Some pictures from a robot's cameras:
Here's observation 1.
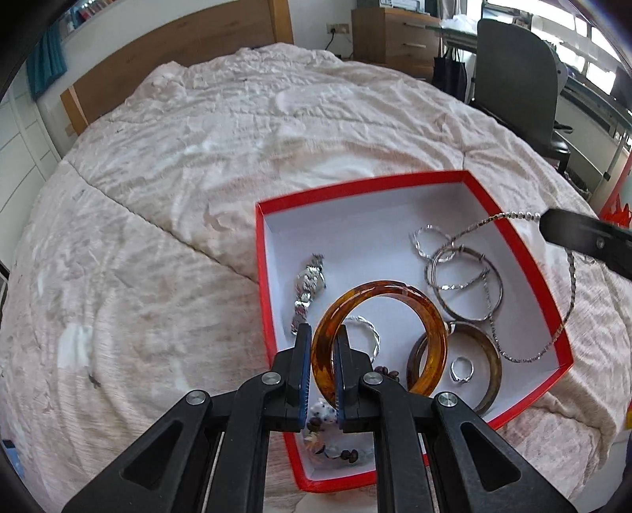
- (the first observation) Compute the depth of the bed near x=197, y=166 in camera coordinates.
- 29.2 cm
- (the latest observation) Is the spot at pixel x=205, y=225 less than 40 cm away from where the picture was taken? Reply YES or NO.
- YES
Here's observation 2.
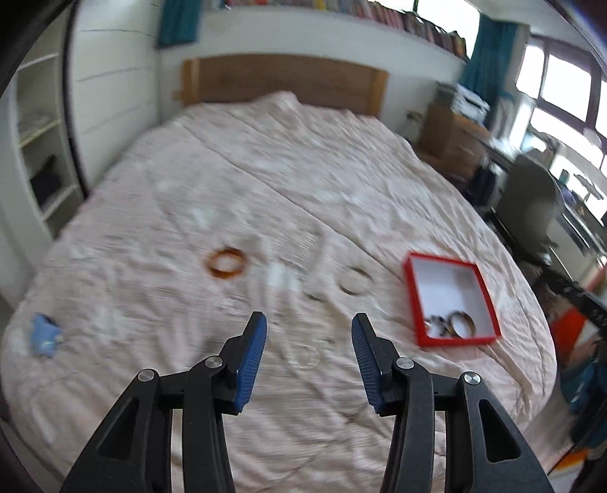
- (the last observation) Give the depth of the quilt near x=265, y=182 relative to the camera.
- 66.0 cm
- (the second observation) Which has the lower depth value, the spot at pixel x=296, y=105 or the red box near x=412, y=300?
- the red box near x=412, y=300
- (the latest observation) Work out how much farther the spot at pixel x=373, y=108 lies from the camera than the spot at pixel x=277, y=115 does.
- 41.1 cm
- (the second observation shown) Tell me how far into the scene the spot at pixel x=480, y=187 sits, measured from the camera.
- 143.7 cm
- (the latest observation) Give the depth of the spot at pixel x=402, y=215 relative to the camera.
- 62.9 cm
